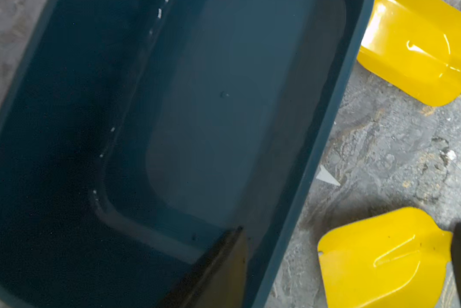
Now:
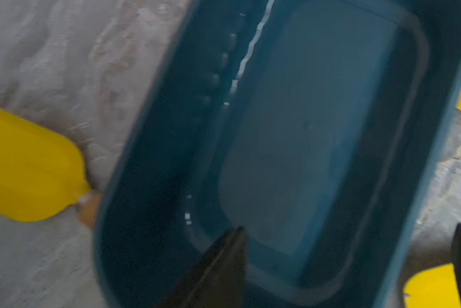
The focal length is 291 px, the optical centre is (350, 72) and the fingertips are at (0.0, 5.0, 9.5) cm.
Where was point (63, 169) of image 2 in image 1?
out of view
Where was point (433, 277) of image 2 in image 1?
[345, 234]
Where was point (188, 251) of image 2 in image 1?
[95, 228]
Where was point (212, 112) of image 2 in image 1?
[118, 84]
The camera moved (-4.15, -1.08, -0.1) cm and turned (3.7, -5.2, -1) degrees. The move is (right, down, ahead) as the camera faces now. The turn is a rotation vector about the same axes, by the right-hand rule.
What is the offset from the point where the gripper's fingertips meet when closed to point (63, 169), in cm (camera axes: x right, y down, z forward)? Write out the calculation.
In image 1: out of view, so can't triangulate
Depth ≈ 22.4 cm
Right of the camera ≈ -22.1 cm
Down from the camera ≈ 6.9 cm
From the fingertips = (right, down, depth) − fingertips = (-22.1, 6.9, 22.4) − (0.0, 5.0, 9.5) = (-22.1, 1.9, 12.9) cm
Between the fingers? no
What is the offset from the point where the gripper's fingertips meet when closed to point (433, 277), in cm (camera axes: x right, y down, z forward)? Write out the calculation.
In image 1: (345, 234)
Lens distortion: small
Without the rotation = (345, 234) rotated by (-3.7, 5.2, 1) degrees = (369, 260)
Shift in x = 369 − 433 = -64 px
Pixels from centre = 369 − 350 = 19 px
Depth = (focal length × move right − pixels from centre × move ahead) ÷ shift = (291 × (-4.15) − 19 × (-0.1)) ÷ (-64) = (-1207.65 − (-1.9)) ÷ (-64) = -1205.75 ÷ (-64) = 18.8 cm
Right of the camera ≈ 5.4 cm
Down from the camera ≈ 12.3 cm
From the fingertips = (right, down, depth) − fingertips = (5.4, 12.3, 18.8) − (0.0, 5.0, 9.5) = (5.4, 7.3, 9.3) cm
Between the fingers? no
